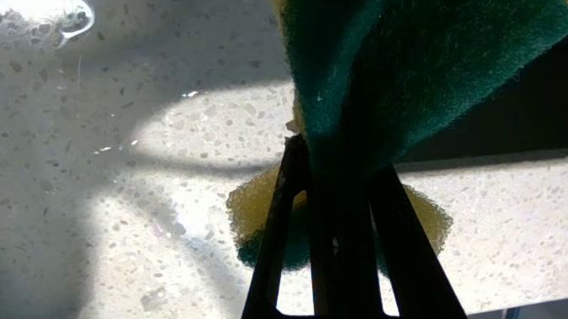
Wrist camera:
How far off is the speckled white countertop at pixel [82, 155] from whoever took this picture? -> Approximately 227 millimeters.
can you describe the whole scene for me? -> a black gripper is pinching a green and yellow sponge-like item above a pale speckled surface. shadows fall across the surface, and there's a shiny wet-looking patch near the top left. a dark area shows on the right side.
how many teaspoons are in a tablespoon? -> there are 3 teaspoons in a us tablespoon.
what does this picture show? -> a black gripper is holding something green and yellow that looks like a sponge over a speckled white surface.
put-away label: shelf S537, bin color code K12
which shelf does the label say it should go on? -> it should go on shelf S537.
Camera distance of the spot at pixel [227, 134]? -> 238 millimeters from the camera.
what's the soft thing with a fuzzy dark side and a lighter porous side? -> it looks like a scrubbing sponge
